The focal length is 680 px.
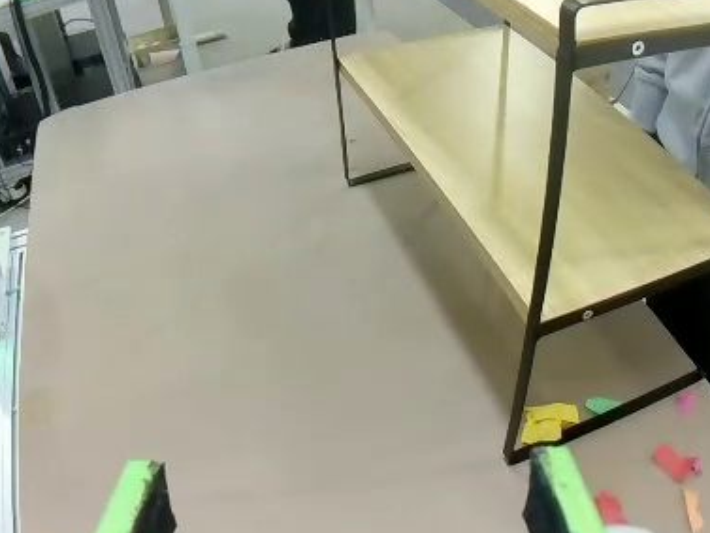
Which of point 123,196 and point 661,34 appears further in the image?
point 123,196

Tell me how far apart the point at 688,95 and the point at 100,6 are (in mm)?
1976

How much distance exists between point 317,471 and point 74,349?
0.942 ft

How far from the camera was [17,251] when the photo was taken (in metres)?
0.97

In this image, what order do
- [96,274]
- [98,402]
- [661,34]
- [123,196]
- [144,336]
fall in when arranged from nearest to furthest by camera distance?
[661,34] < [98,402] < [144,336] < [96,274] < [123,196]

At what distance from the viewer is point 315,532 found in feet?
1.59

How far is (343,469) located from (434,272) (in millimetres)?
236

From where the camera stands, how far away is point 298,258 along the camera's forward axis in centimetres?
70.4

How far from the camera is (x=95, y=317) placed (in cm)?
66.5

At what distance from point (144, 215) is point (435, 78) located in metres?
0.38

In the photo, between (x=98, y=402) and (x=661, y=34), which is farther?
(x=98, y=402)

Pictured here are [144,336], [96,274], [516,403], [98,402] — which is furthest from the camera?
[96,274]

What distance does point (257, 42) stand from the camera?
3.08m

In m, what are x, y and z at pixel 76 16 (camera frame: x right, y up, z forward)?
(-1.365, 1.247, 3.013)

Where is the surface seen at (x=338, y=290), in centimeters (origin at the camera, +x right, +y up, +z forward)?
(-1.6, -2.4, 66.6)

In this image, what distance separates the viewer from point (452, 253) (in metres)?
0.69

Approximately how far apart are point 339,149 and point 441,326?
31.7 cm

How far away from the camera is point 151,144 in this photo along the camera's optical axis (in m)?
0.90

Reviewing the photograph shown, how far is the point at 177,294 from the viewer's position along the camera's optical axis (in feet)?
2.24

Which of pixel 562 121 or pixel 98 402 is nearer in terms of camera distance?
pixel 562 121

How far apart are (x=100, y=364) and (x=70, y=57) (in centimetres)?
248.0

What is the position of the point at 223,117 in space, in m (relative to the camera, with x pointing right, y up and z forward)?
(-0.184, 0.210, 0.931)

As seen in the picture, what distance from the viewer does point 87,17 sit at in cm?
300.4
